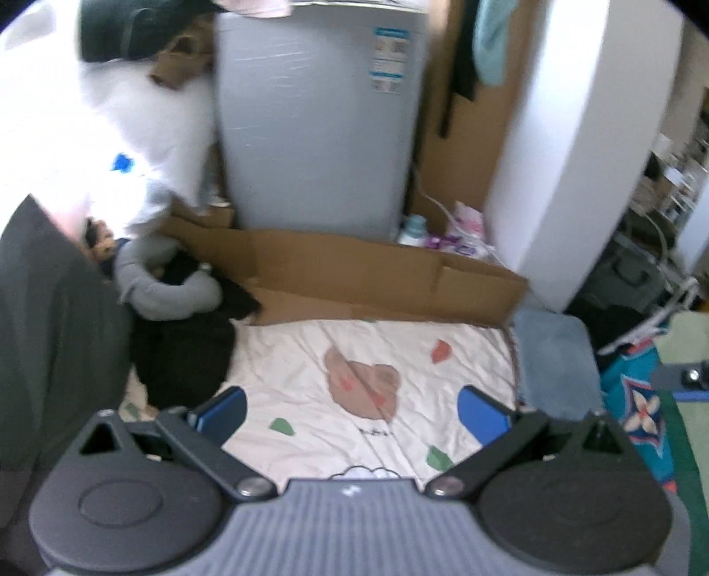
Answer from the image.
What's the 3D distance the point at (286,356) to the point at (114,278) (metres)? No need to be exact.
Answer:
0.46
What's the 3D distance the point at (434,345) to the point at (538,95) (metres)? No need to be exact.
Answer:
0.71
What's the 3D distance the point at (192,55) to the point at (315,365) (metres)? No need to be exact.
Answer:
0.76
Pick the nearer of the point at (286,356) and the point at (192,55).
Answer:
point at (192,55)
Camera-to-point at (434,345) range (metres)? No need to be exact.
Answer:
0.81
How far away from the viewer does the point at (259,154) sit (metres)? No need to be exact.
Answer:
0.66
